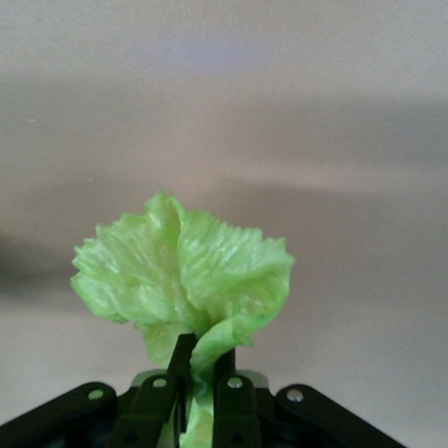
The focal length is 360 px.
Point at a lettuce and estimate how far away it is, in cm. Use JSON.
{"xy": [170, 270], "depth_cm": 15.3}
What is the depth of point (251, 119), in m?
0.18
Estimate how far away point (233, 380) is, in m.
0.12
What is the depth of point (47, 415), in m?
0.10
